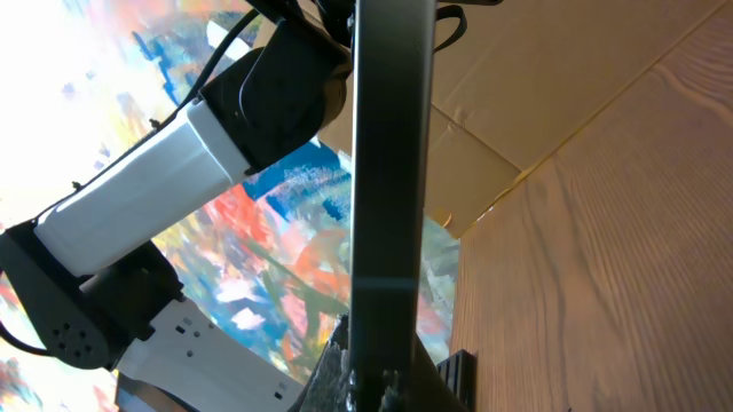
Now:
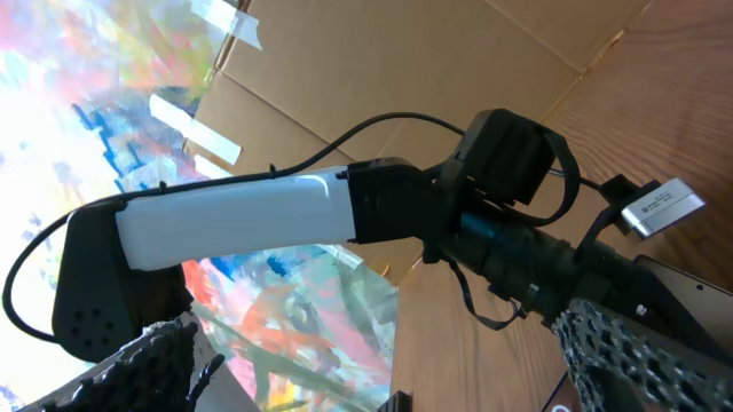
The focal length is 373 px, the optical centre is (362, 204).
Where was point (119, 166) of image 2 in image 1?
[178, 99]
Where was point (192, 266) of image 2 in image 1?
[249, 204]
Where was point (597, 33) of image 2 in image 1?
out of view
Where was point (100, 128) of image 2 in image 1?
[159, 58]
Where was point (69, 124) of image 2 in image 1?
[129, 54]
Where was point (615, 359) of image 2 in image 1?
on the gripper
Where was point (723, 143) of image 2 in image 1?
out of view
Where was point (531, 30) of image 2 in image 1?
out of view
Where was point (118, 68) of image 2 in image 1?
out of view
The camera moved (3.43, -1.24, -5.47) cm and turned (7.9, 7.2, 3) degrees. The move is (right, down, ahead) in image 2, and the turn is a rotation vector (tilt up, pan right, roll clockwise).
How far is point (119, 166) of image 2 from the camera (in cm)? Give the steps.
In image 1: (178, 99)
Lens distortion: small
Without the rotation = (178, 99) rotated by (-7.9, -7.2, -3) degrees = (118, 158)
Shift in y = 158 - 166 = -8 px, too small to triangulate
Depth ≈ 92.4 cm
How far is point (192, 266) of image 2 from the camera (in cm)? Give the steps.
In image 1: (249, 204)
Lens distortion: small
Without the rotation = (249, 204) rotated by (-7.9, -7.2, -3) degrees = (195, 265)
Shift in x = 195 - 192 = 3 px, too small to triangulate
Depth ≈ 102.7 cm
